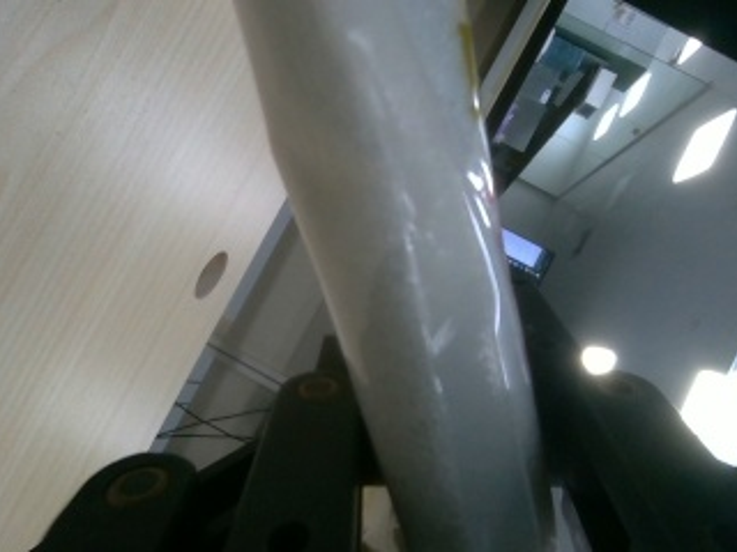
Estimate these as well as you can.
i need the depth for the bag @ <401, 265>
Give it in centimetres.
about 6.5 centimetres
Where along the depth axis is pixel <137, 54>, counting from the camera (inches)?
about 9.6 inches
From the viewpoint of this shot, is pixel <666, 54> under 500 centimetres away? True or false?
true
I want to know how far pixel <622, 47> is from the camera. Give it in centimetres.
about 372.2 centimetres
